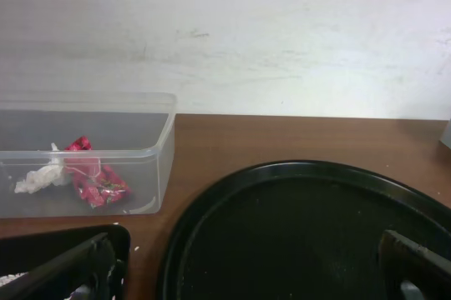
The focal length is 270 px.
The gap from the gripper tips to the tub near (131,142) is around 42.1 cm.
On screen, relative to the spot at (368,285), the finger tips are higher.
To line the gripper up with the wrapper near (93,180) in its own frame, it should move 16.8 cm to the left and 8.5 cm down.
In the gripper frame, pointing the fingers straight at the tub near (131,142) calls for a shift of 20.1 cm to the left and 11.9 cm down.
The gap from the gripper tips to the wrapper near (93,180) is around 25.8 cm.
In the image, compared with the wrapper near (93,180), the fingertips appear lower.
